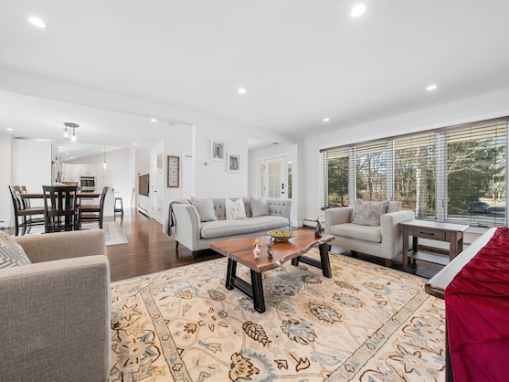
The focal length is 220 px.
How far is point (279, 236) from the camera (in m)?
2.422
